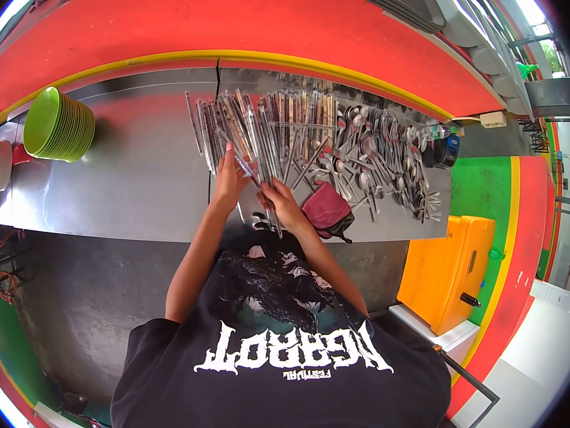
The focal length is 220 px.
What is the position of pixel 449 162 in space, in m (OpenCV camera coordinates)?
(0.699, -0.215, 0.710)

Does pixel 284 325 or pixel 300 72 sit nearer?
pixel 284 325

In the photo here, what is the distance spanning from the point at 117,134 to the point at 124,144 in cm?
5.4

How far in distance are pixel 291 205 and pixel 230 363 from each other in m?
0.32

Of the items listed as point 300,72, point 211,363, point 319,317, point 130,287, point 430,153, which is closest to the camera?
point 211,363

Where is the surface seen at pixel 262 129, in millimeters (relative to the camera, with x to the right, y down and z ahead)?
(-60, -234, 570)

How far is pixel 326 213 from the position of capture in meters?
0.63

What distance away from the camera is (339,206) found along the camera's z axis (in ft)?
2.03

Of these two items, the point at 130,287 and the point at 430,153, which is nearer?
the point at 430,153

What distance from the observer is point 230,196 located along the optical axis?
41.0 centimetres

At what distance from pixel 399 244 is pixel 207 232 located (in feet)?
6.18

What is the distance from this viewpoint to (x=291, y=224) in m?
0.45

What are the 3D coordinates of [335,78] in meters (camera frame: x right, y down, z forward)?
(0.163, -0.419, 0.573)

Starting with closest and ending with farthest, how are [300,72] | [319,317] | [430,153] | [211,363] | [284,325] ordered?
[211,363] < [284,325] < [319,317] < [300,72] < [430,153]

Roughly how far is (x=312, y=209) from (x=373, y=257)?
135.9 cm

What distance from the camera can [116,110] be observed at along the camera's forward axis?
49.2 centimetres

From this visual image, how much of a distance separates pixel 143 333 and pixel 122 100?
0.68 m

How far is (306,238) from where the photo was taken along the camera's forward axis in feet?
1.48

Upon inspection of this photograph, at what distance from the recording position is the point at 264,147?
1.890 feet

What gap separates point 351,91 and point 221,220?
585mm

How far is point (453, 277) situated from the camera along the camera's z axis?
1.20 metres

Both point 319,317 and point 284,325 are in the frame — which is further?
point 319,317

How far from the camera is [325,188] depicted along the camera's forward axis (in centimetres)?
62.4
